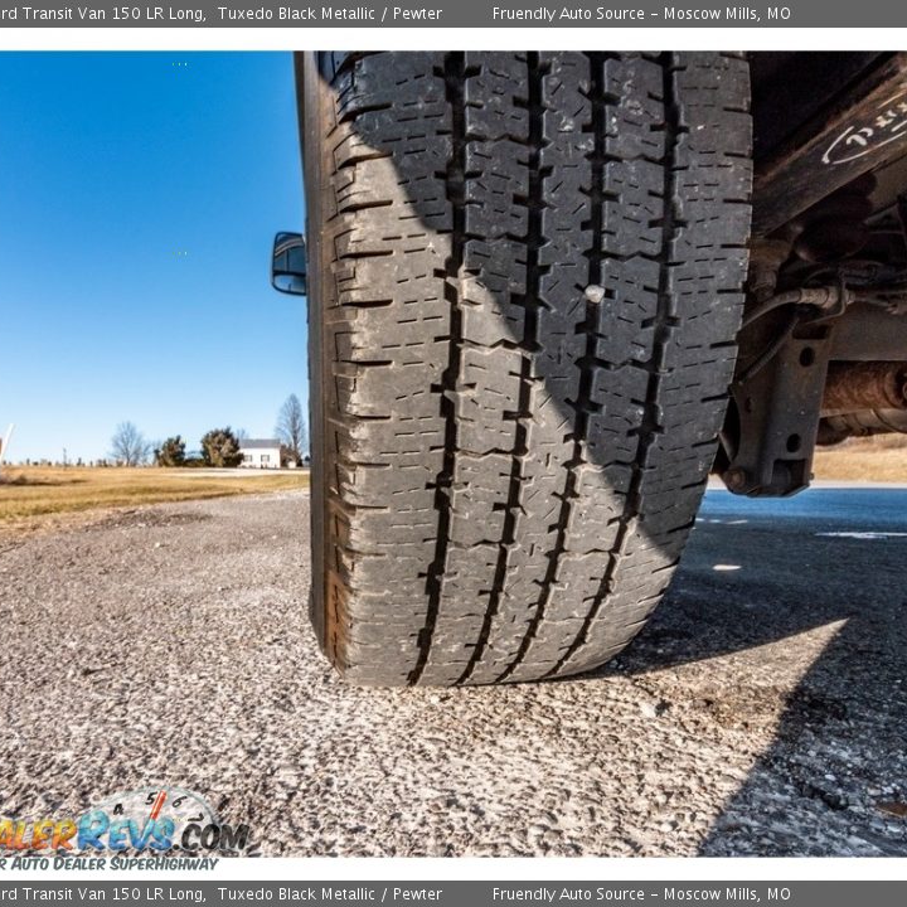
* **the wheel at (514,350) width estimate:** 24.3 centimeters
